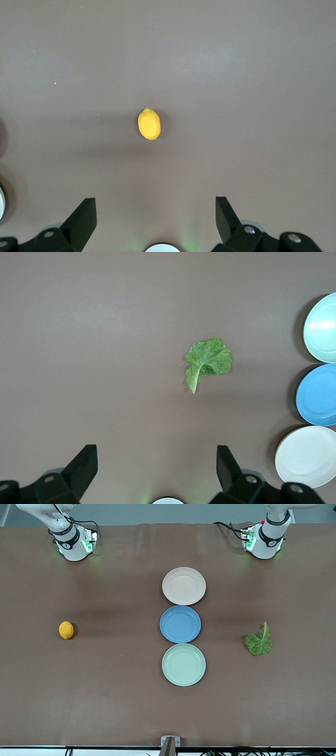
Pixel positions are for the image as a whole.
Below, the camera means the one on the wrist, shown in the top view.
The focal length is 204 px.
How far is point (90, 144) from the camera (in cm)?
62.2
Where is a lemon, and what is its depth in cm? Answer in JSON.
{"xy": [149, 125], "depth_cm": 55.1}
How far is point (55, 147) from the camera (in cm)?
62.6
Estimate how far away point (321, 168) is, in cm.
62.3
